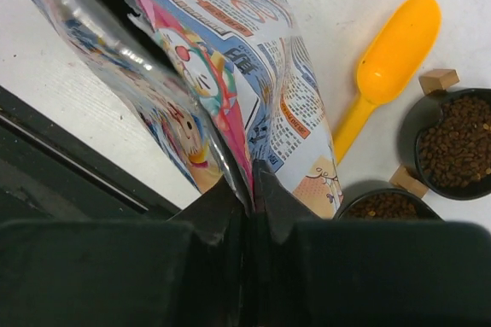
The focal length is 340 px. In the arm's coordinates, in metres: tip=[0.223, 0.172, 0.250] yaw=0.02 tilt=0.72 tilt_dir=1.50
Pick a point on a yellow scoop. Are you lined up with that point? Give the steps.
Yellow scoop: pixel (395, 55)
Spot straight below the gripper: (238, 104)
Gap right in the image ≈ 0.169 m
Gap up in the image ≈ 0.057 m
Image right, in the arm's axes = (cos(yaw), sin(yaw)) = (cos(0.02), sin(0.02)) = (1.000, 0.020)
Image up, in the arm's axes = (-sin(yaw), cos(yaw)) = (-0.020, 1.000)
Move = gap right * image right + gap up * image up = 0.169 * (1.000, 0.020) + 0.057 * (-0.020, 1.000) = (0.168, 0.060) m
New position = tip + move = (0.223, 0.172) + (0.168, 0.060) = (0.391, 0.232) m
Length of the move = sqrt(0.168^2 + 0.060^2) = 0.178 m
Lined up (within 0.02 m)? 0.178 >= 0.02, so no
